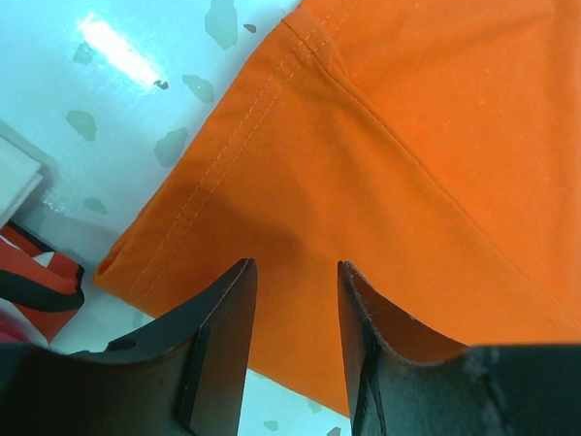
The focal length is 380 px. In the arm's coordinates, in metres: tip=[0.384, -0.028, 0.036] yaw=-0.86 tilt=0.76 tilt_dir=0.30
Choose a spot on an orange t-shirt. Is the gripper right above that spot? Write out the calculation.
Orange t-shirt: at (419, 130)
Spot straight below the gripper: (279, 253)
Error right in the picture ≈ 0.073 m
Error up in the picture ≈ 0.056 m
Picture right, in the arm's axes = (cos(yaw), sin(yaw)) = (cos(-0.86), sin(-0.86)) = (0.652, -0.758)
Picture up, in the arm's axes = (-sin(yaw), cos(yaw)) = (0.758, 0.652)
Move = error right × picture right + error up × picture up = 0.073 × (0.652, -0.758) + 0.056 × (0.758, 0.652) = (0.090, -0.019) m
New position = tip + move = (0.384, -0.028) + (0.090, -0.019) = (0.474, -0.047) m
Length of the move = √(0.090² + (-0.019)²) = 0.092 m
Lined up (within 0.02 m)? 0.092 ≥ 0.02, so no
